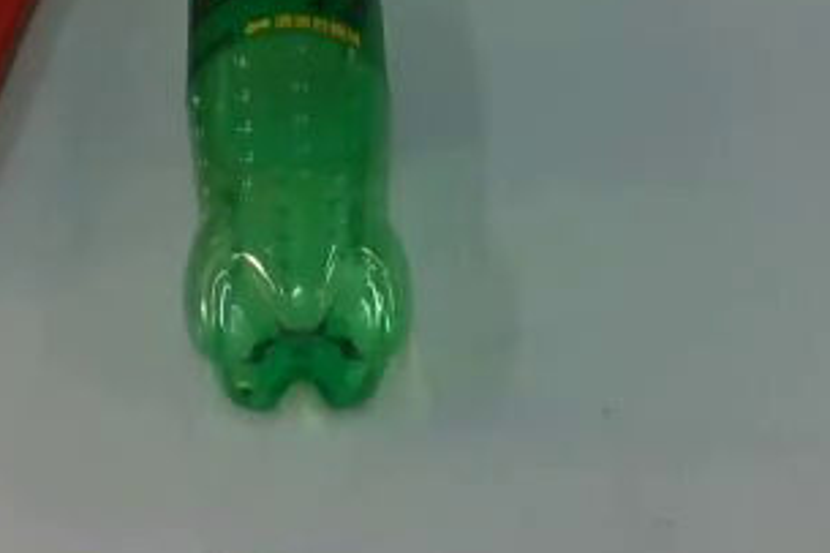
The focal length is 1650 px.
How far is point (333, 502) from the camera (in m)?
0.44
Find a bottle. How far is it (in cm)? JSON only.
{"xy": [297, 281], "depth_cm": 43.9}
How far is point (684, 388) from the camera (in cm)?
46.5
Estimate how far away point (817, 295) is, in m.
0.49
